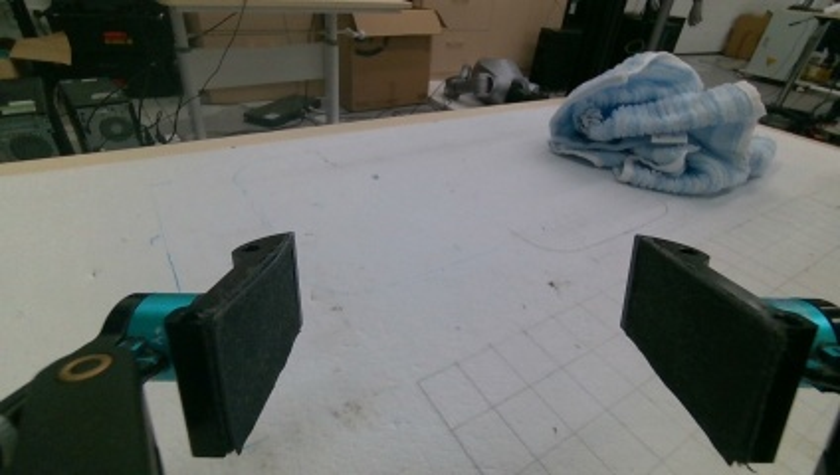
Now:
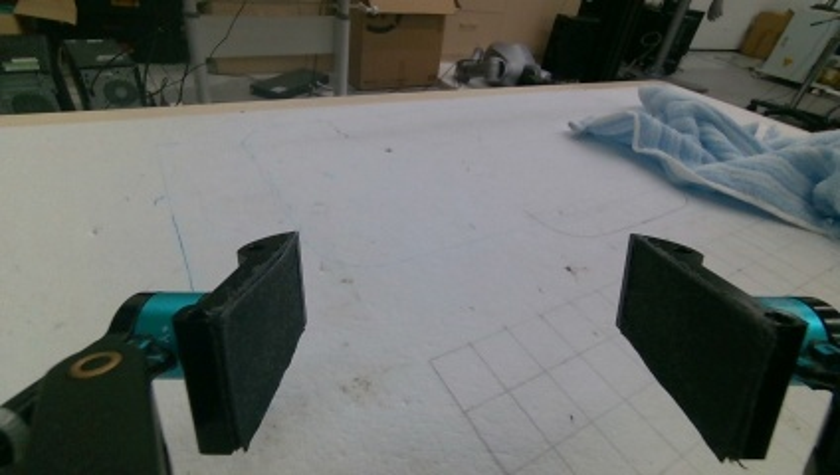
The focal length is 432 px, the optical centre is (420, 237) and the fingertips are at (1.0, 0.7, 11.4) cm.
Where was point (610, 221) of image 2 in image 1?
[592, 234]
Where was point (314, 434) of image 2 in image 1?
[307, 459]
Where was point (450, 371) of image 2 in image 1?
[438, 390]
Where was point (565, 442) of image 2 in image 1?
[549, 454]
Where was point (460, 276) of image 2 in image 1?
[446, 297]
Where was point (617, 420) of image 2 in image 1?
[599, 430]
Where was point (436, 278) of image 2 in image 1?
[423, 300]
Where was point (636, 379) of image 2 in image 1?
[618, 388]
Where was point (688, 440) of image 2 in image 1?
[668, 446]
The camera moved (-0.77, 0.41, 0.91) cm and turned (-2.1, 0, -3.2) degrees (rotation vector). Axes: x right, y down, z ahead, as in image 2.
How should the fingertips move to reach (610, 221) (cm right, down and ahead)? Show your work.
In image 1: (592, 234)
Lens distortion: small
Without the rotation = (592, 234) rotated by (2.1, 0, 3.2) degrees = (592, 228)
Disparity in x = 592 - 610 = -18 px
Pixels from centre = 592 - 420 = 172 px
Depth = (focal length · move right - pixels from centre · move ahead) / disparity = (432 · (-0.77) - 172 · 0.91) / (-18) = (-332.64 - 156.52) / (-18) = -489.16 / (-18) = 27.2 cm
Right of the camera = (x - centre x) · depth / focal length = (610 - 420) · 27.2 / 432 = 12.0 cm
Down from the camera = (y - centre y) · depth / focal length = (221 - 237) · 27.2 / 432 = -1.0 cm
From the fingertips = (right, down, depth) - fingertips = (12.0, -1.0, 27.2) - (1.0, 0.7, 11.4) = (11.0, -1.7, 15.8) cm
If I closed now, would that point be between the fingertips? no
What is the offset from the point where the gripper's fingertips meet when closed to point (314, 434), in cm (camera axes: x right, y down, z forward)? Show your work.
In image 1: (307, 459)
Lens distortion: small
Without the rotation = (307, 459) rotated by (2.1, 0, 3.2) degrees = (297, 433)
Disparity in x = 297 - 314 = -17 px
Pixels from centre = 297 - 420 = -123 px
Depth = (focal length · move right - pixels from centre · move ahead) / disparity = (432 · (-0.77) - (-123) · 0.91) / (-17) = (-332.64 - (-111.93)) / (-17) = -220.71 / (-17) = 13.0 cm
Right of the camera = (x - centre x) · depth / focal length = (314 - 420) · 13.0 / 432 = -3.2 cm
Down from the camera = (y - centre y) · depth / focal length = (434 - 237) · 13.0 / 432 = 5.9 cm
From the fingertips = (right, down, depth) - fingertips = (-3.2, 5.9, 13.0) - (1.0, 0.7, 11.4) = (-4.2, 5.2, 1.6) cm
If I closed now, would that point be between the fingertips? no
